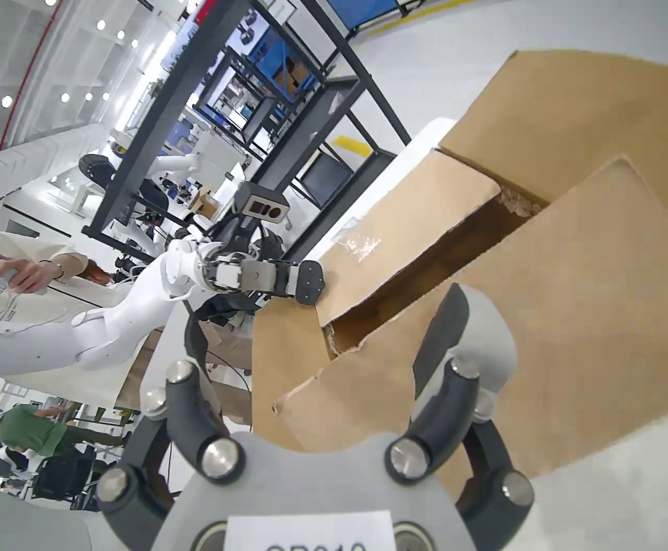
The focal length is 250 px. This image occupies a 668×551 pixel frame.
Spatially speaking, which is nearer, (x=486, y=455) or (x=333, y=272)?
(x=486, y=455)

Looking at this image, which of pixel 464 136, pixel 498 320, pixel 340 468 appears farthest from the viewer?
pixel 464 136

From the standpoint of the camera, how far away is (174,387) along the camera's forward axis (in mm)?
73

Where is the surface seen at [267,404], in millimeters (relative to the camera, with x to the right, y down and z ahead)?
(-69, 148, 279)

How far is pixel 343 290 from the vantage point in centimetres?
30.8

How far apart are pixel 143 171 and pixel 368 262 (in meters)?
0.804

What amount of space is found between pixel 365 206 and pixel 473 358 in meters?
0.598

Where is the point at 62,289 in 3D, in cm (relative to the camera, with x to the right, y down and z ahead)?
(-73.3, 5.1, 65.5)

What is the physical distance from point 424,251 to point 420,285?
0.573 feet

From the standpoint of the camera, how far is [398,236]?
0.928ft

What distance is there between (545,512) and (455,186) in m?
0.326

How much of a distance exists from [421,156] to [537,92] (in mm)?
376

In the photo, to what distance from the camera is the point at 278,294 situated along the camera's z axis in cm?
34.0

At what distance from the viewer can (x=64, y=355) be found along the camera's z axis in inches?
16.93

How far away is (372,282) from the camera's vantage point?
28.0 centimetres

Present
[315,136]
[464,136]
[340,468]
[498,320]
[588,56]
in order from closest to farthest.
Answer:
[340,468], [498,320], [588,56], [464,136], [315,136]

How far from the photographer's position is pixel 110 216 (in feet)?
2.144

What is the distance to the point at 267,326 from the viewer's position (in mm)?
358

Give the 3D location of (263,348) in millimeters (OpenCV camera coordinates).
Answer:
(-87, 104, 334)

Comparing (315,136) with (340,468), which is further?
(315,136)

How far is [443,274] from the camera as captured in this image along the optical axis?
390mm

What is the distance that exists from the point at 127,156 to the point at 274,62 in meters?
2.546

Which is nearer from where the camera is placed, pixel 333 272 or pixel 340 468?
pixel 340 468
